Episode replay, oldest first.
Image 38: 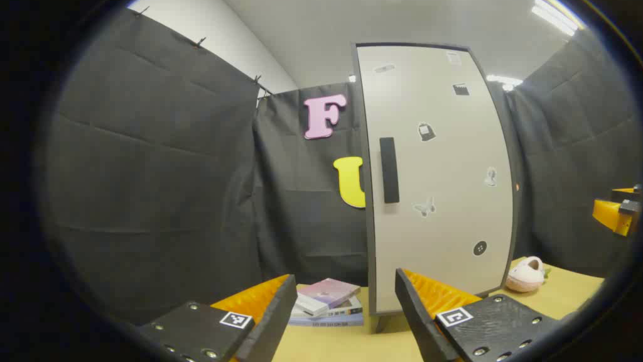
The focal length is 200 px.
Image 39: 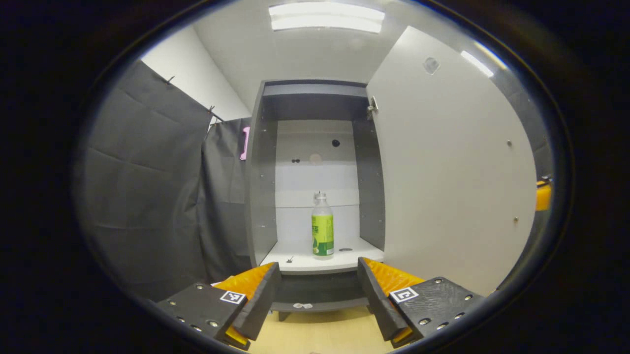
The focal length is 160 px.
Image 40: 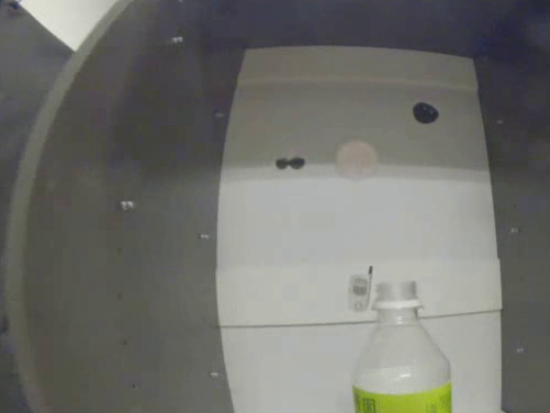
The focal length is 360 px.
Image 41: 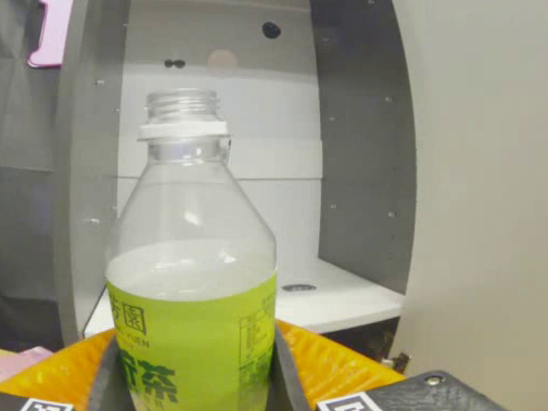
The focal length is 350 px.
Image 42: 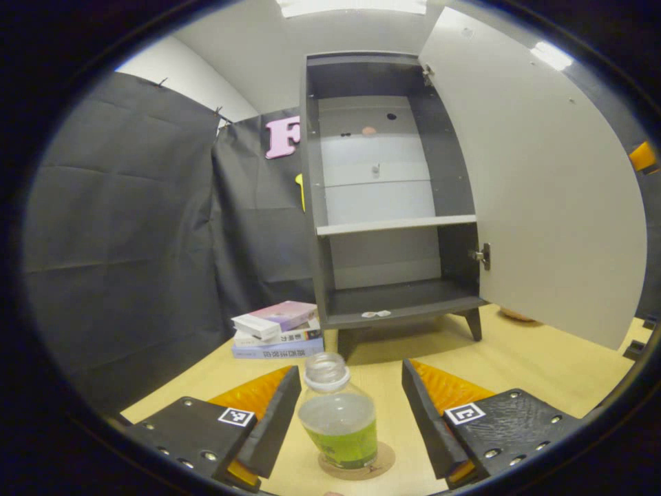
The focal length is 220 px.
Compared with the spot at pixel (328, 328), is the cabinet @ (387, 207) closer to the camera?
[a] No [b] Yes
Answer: a
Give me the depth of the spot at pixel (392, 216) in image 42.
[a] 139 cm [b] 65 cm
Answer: b
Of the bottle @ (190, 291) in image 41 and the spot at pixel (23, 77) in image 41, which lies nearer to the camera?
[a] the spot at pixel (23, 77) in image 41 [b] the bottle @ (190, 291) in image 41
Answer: b
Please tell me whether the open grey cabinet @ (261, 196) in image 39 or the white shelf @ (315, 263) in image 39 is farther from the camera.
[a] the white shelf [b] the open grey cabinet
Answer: b
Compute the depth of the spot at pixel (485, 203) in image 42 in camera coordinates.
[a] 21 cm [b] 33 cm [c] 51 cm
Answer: b
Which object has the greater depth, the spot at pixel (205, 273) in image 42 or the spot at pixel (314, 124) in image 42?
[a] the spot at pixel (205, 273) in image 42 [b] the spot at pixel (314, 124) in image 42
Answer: a
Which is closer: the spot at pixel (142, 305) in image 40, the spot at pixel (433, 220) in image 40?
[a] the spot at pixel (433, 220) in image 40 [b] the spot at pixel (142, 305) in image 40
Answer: b
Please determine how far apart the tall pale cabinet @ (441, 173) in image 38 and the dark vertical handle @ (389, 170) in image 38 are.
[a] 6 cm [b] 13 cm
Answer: b
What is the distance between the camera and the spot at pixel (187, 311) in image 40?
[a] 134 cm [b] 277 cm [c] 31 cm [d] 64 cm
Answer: c
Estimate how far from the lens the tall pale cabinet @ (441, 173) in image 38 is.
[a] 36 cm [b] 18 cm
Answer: a
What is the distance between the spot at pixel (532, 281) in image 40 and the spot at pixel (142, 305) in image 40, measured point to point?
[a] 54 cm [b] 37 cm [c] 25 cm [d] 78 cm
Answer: b
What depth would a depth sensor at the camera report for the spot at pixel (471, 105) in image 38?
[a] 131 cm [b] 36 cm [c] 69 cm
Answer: b
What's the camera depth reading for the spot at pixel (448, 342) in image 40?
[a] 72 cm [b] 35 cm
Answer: b
